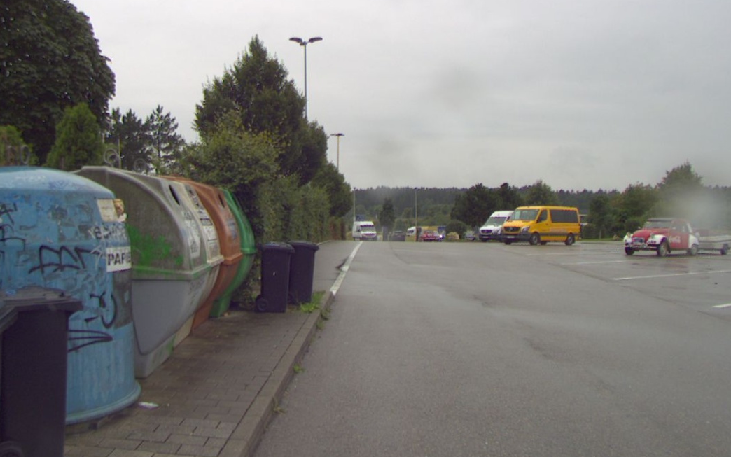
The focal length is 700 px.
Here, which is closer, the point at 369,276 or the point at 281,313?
the point at 281,313

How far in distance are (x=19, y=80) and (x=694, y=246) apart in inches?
1090

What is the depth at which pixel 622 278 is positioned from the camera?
1726 cm

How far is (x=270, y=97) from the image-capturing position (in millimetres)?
20047

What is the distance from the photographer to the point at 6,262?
12.5 feet

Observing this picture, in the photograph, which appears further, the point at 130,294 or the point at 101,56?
the point at 101,56

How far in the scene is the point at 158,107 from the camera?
62006 mm

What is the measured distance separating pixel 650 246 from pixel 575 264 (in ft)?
30.6

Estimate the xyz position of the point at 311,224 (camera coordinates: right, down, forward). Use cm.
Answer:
(-239, -16, 3001)

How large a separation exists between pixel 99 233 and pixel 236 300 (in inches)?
221

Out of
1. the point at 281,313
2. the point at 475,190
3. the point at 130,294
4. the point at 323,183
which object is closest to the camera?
the point at 130,294

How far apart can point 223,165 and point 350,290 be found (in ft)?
13.6

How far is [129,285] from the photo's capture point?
4529 mm

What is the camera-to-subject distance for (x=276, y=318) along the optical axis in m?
8.66

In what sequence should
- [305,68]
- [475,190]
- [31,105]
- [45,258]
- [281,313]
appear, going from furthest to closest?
[475,190] > [305,68] > [31,105] > [281,313] > [45,258]

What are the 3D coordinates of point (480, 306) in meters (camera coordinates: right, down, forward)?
(1.77, 1.19, 11.64)

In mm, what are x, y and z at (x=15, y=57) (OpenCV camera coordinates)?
(-6816, -3210, 12591)

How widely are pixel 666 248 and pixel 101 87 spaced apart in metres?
24.0

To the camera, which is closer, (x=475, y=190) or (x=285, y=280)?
(x=285, y=280)

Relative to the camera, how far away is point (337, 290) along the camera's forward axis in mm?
13214

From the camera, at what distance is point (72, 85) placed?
1126 cm

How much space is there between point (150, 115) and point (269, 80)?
44.8m

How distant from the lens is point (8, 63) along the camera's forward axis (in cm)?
1187
